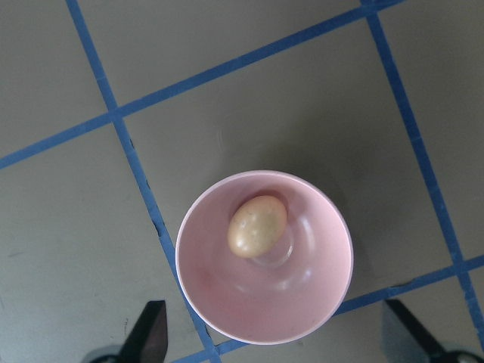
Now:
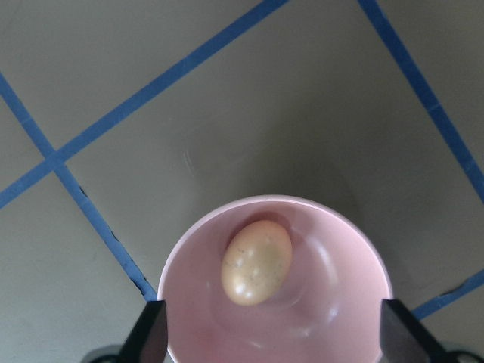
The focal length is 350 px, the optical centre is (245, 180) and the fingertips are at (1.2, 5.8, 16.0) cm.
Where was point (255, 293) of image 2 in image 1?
[251, 248]
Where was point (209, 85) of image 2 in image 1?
[250, 83]
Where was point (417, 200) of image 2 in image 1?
[388, 207]
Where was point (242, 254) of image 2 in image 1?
[248, 216]
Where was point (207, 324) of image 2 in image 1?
[208, 266]
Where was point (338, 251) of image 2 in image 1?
[320, 231]
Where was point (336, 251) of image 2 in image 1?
[319, 231]
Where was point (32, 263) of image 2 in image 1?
[76, 192]
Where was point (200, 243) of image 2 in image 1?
[216, 200]
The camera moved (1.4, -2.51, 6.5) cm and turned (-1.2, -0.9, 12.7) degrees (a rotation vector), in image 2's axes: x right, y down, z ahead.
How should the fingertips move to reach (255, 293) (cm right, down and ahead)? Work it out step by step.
Same point in image 1: (251, 248)
Lens distortion: small
Without the rotation = (251, 248) rotated by (1.2, 0.9, -12.7) degrees = (270, 237)
Disparity in y = 237 - 293 = -56 px
Pixels from centre = 237 - 180 = 57 px
Depth = (focal length · move down - pixels from centre · move ahead) / disparity = (350 · (-2.51) - 57 · 6.5) / (-56) = (-878.5 - 370.5) / (-56) = -1249 / (-56) = 22.3 cm
Right of the camera = (x - centre x) · depth / focal length = (255 - 245) · 22.3 / 350 = 0.6 cm
Down from the camera = (y - centre y) · depth / focal length = (293 - 180) · 22.3 / 350 = 7.2 cm
Offset = (right, down, depth) - fingertips = (0.6, 7.2, 22.3) - (1.2, 5.8, 16.0) = (-0.6, 1.4, 6.3) cm
Between the fingers? no
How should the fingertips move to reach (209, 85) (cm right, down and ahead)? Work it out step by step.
Same point in image 1: (250, 83)
Lens distortion: small
Without the rotation = (250, 83) rotated by (1.2, 0.9, -12.7) degrees = (233, 76)
Disparity in x = 233 - 209 = 24 px
Pixels from centre = 233 - 245 = -12 px
Depth = (focal length · move right - pixels from centre · move ahead) / disparity = (350 · 1.4 - (-12) · 6.5) / 24 = (490 - (-78)) / 24 = 568 / 24 = 23.7 cm
Right of the camera = (x - centre x) · depth / focal length = (209 - 245) · 23.7 / 350 = -2.4 cm
Down from the camera = (y - centre y) · depth / focal length = (85 - 180) · 23.7 / 350 = -6.4 cm
Offset = (right, down, depth) - fingertips = (-2.4, -6.4, 23.7) - (1.2, 5.8, 16.0) = (-3.6, -12.2, 7.7) cm
Between the fingers? no
